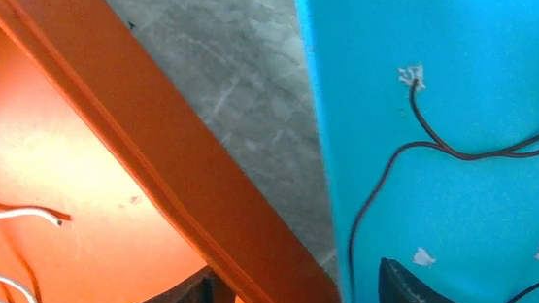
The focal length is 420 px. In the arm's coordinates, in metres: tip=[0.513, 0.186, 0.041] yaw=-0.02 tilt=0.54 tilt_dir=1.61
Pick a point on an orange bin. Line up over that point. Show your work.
Orange bin: at (50, 120)
Where the gripper would land: (312, 235)
Offset right in the picture: about -0.101 m
Offset up in the picture: about 0.048 m
Picture right, in the arm's axes = (cos(yaw), sin(yaw)) = (cos(-0.02), sin(-0.02)) = (1.000, -0.020)
Picture up, in the arm's axes = (-sin(yaw), cos(yaw)) = (0.020, 1.000)
Move = offset right * picture right + offset up * picture up = -0.101 * (1.000, -0.020) + 0.048 * (0.020, 1.000) = (-0.100, 0.050) m
Goal = tip + move = (0.513, 0.186) + (-0.100, 0.050) = (0.413, 0.236) m
Length of the move = sqrt((-0.100)^2 + 0.050^2) = 0.112 m
Lined up to begin with (within 0.02 m)? 0.112 >= 0.02, so no
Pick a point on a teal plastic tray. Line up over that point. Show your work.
Teal plastic tray: at (502, 41)
Where the gripper would land: (312, 235)
Offset right in the picture: about 0.069 m
Offset up in the picture: about 0.075 m
Picture right, in the arm's axes = (cos(yaw), sin(yaw)) = (cos(-0.02), sin(-0.02)) = (1.000, -0.020)
Picture up, in the arm's axes = (-sin(yaw), cos(yaw)) = (0.020, 1.000)
Move = offset right * picture right + offset up * picture up = 0.069 * (1.000, -0.020) + 0.075 * (0.020, 1.000) = (0.071, 0.074) m
Goal = tip + move = (0.513, 0.186) + (0.071, 0.074) = (0.584, 0.260) m
Length of the move = sqrt(0.071^2 + 0.074^2) = 0.103 m
Lined up to begin with (within 0.02 m)? 0.103 >= 0.02, so no
